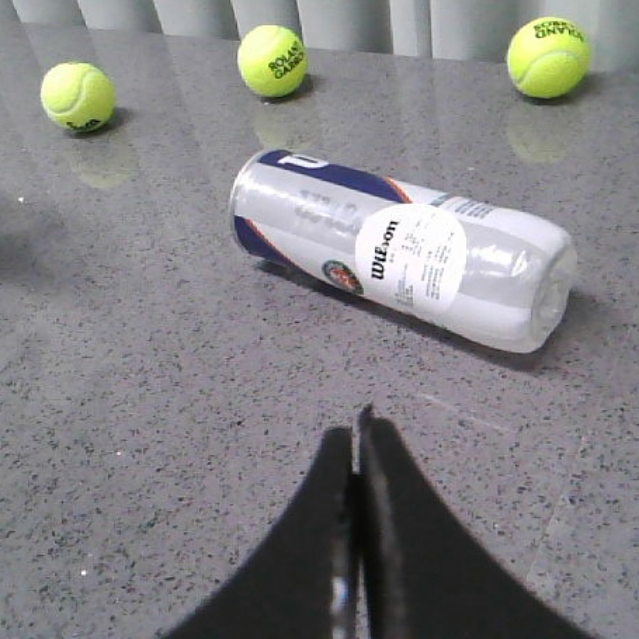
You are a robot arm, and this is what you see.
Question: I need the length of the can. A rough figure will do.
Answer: About 21 cm

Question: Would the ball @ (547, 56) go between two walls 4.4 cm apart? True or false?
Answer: False

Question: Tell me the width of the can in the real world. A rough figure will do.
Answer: About 7 cm

